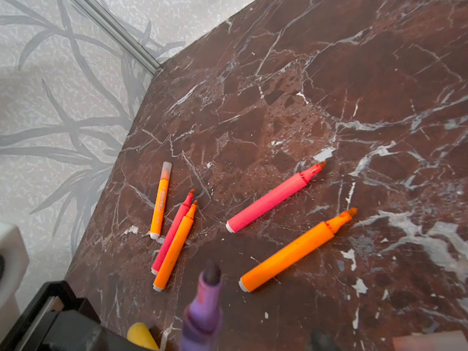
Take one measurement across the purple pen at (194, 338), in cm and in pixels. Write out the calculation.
True span ≈ 1.3 cm
Edge pixels: (182, 336), (216, 343)
Span in the image = √((216 − 182)² + (343 − 336)²) = 35 px
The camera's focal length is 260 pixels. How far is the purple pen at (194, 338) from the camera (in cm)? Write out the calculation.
Depth = focal length × true span / span in the image = 260 × 1.3 / 35 = 9.7 cm
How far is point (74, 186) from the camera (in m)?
0.680
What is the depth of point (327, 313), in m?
0.209
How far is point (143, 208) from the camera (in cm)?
48.4
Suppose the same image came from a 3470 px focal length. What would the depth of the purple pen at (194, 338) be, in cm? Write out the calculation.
Depth = focal length × true span / span in the image = 3470 × 1.3 / 35 = 128.9 cm
